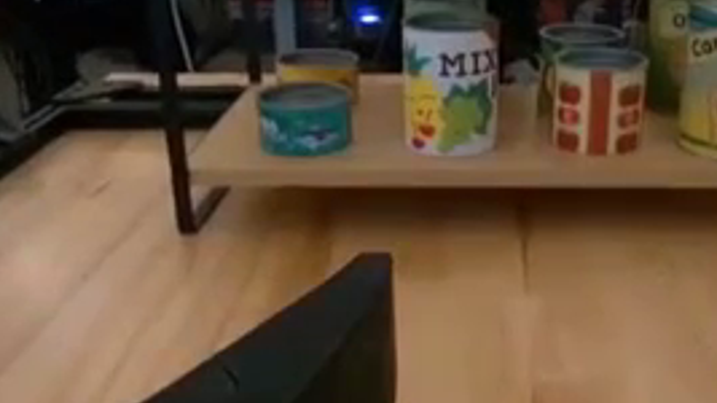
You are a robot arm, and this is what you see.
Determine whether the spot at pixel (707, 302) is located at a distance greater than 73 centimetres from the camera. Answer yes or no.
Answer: no
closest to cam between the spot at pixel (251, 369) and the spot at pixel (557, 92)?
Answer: the spot at pixel (251, 369)
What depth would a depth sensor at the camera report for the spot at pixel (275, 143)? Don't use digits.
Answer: sixty centimetres
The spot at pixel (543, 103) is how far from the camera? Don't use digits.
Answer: sixty-three centimetres
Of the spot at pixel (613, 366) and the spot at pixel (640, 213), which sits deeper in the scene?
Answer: the spot at pixel (640, 213)
